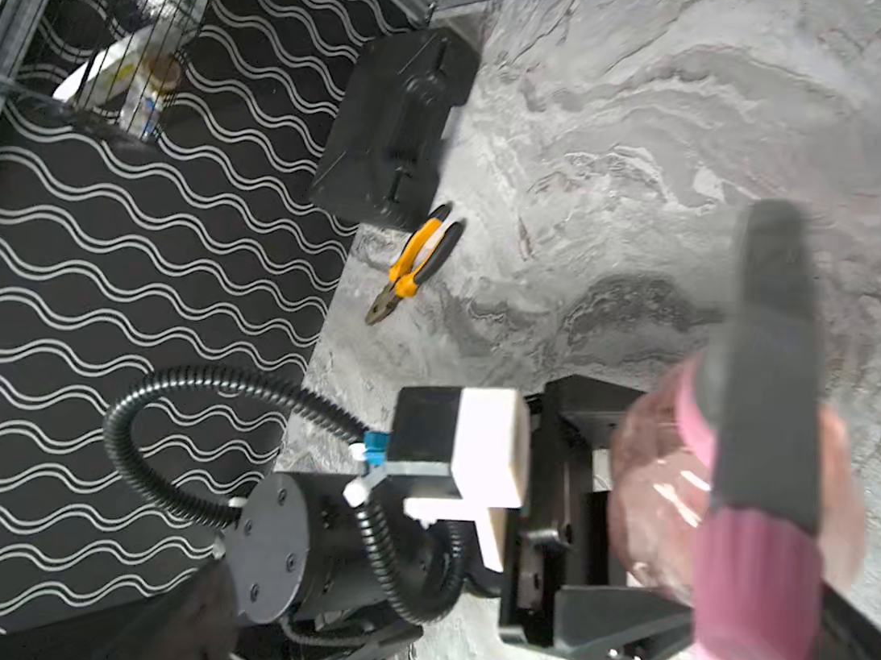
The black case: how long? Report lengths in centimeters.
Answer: 23.7 cm.
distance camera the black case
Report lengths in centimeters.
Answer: 66.1 cm.
